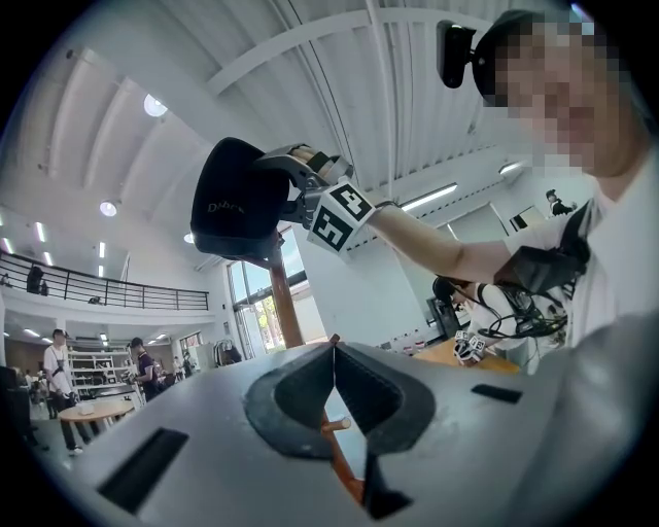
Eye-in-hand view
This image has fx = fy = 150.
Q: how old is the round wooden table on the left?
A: Can't tell from the photo.
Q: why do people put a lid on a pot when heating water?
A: It keeps the heat in so the water boils sooner.
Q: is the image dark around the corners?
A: Yes, the corners go black, as with a fisheye lens.
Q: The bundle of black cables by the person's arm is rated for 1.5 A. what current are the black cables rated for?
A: They're rated for 1.5 A.
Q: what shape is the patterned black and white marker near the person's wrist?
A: It looks like a cube with square faces.
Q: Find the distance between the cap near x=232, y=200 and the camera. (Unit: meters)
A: 0.21
